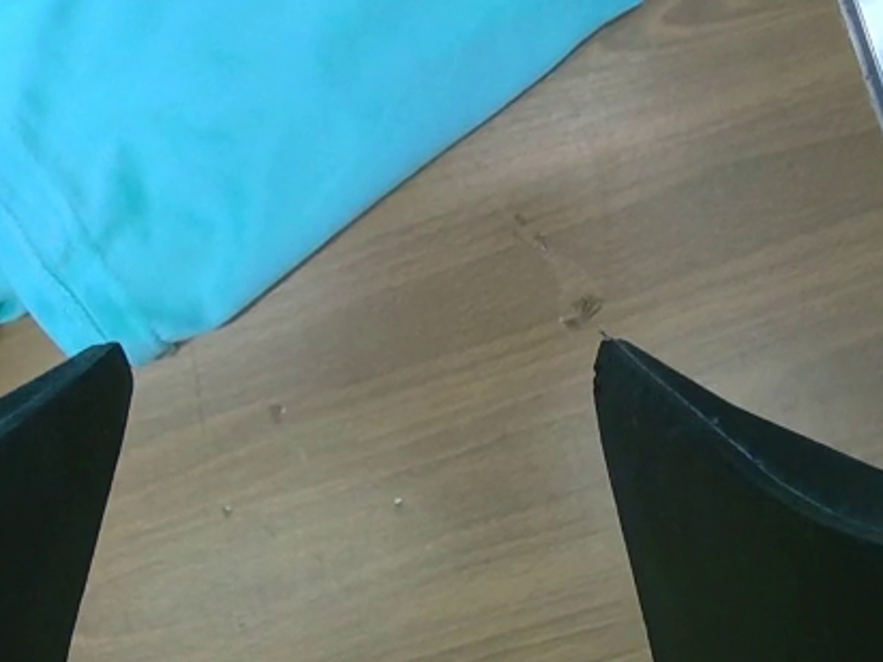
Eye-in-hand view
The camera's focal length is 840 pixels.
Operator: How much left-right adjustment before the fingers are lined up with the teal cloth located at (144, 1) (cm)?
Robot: 8.5cm left
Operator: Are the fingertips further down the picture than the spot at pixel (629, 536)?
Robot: no
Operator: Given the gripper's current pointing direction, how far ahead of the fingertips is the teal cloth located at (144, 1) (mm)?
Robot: 193mm
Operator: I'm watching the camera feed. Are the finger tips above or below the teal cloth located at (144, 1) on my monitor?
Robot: below
